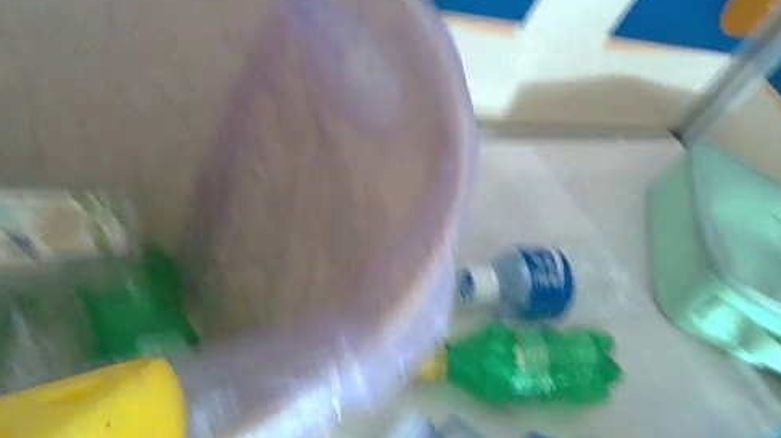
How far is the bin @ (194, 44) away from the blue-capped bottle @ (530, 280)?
About 31.2 centimeters apart.
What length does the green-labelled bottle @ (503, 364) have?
I'd put the green-labelled bottle @ (503, 364) at 14.8 centimeters.
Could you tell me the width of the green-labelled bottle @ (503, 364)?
Looks like 5.2 centimeters.
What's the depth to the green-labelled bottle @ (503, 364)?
The camera is 45.4 centimeters from the green-labelled bottle @ (503, 364).
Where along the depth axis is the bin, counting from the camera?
Approximately 30.3 centimeters.
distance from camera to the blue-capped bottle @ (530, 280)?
The camera is 51.0 centimeters from the blue-capped bottle @ (530, 280).
